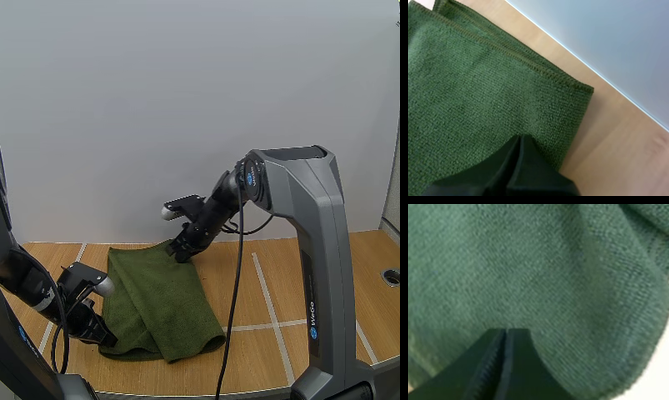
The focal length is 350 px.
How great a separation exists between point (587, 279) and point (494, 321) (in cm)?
3.6

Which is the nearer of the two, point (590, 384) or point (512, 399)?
point (512, 399)

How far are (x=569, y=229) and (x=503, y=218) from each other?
0.97 inches

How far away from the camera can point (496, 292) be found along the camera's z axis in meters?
0.124

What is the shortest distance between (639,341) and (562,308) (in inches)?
1.14

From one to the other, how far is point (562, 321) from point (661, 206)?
0.186 ft

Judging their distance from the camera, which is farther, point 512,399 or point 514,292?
point 514,292

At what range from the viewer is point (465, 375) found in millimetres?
85

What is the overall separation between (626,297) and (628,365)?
0.023 metres

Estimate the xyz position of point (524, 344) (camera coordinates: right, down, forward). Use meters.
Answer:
(-0.004, 0.012, 0.105)

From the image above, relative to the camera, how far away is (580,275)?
12.9cm

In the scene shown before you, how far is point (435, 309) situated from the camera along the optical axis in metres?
0.119

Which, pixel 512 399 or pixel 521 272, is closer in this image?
pixel 512 399

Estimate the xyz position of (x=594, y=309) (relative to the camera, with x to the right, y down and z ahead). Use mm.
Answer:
(20, 2, 127)

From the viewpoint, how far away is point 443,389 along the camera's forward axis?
78mm

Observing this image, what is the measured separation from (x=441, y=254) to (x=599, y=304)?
0.189 feet

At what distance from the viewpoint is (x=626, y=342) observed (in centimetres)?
12.3

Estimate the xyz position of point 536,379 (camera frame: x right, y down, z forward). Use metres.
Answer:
(0.000, 0.017, 0.084)

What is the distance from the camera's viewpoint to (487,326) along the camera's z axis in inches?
4.86

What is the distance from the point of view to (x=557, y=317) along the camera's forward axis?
128 mm

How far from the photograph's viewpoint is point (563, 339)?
5.04 inches
